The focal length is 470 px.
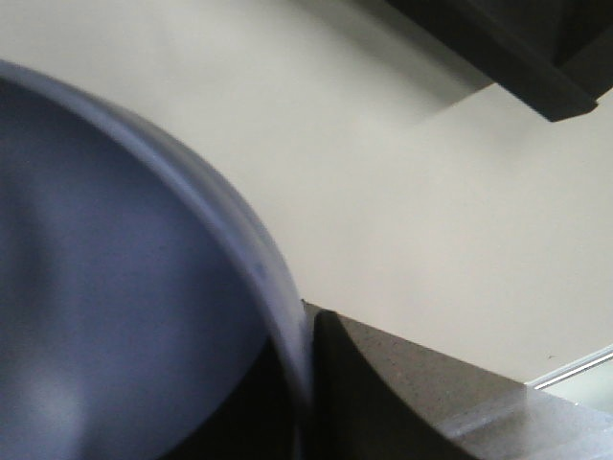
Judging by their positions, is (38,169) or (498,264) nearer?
(38,169)

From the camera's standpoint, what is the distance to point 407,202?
420 mm

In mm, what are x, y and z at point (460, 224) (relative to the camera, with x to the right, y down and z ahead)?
(142, 4, 444)

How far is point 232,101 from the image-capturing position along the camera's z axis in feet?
1.111

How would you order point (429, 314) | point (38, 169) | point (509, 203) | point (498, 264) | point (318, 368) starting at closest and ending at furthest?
point (318, 368) → point (38, 169) → point (509, 203) → point (498, 264) → point (429, 314)

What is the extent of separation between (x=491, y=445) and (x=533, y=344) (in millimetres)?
142

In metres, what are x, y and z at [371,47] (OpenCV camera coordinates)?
(0.041, -0.117, 0.319)

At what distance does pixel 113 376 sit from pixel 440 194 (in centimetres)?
32.4

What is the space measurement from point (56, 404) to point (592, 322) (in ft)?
2.011

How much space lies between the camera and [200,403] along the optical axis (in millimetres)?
150

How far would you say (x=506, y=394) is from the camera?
24.88 inches

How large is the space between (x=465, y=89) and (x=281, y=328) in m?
0.298

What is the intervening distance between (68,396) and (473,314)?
485mm

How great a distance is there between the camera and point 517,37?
0.848 feet

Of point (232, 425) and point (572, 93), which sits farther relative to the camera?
point (572, 93)

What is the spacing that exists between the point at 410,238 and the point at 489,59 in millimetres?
216

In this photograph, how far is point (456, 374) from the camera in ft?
1.950

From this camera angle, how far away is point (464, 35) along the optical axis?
0.832 feet

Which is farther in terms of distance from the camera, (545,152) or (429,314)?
(429,314)

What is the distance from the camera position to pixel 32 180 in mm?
137

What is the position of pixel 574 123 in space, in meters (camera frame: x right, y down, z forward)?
(0.208, -0.076, 0.373)

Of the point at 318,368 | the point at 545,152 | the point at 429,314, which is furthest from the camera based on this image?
the point at 429,314

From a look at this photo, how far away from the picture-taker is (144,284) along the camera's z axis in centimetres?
15.1
